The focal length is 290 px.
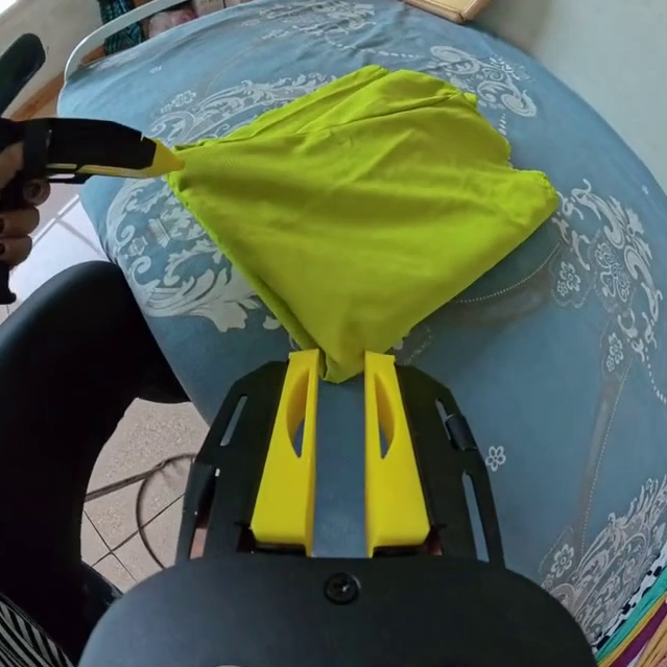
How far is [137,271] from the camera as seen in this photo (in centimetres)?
26.4

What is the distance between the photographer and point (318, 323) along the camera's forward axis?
235mm

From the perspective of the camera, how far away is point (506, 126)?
377 millimetres

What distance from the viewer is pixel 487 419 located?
0.254 m

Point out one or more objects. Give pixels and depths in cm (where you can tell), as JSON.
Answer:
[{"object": "blue patterned bed cover", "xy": [507, 396], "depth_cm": 26.2}, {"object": "black chair", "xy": [37, 407]}, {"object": "light green shirt", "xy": [361, 210], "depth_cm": 26.5}]

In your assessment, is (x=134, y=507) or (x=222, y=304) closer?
(x=222, y=304)

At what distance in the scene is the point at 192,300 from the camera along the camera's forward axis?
10.15 inches

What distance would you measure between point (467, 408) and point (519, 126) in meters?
0.498

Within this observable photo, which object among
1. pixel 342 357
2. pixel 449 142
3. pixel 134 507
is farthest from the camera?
pixel 134 507

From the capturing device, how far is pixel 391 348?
26.4 centimetres

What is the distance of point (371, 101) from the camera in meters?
0.292

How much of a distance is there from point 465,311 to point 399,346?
8.3 cm

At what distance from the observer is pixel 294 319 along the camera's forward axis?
25.3 cm

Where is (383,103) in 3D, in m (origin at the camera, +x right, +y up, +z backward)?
(0.057, 0.275, -0.289)

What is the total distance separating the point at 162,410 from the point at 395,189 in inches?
34.83

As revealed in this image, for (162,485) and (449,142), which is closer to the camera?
(449,142)

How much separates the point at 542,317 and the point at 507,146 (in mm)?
254

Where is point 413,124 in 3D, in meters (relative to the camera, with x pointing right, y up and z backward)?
(0.092, 0.248, -0.292)
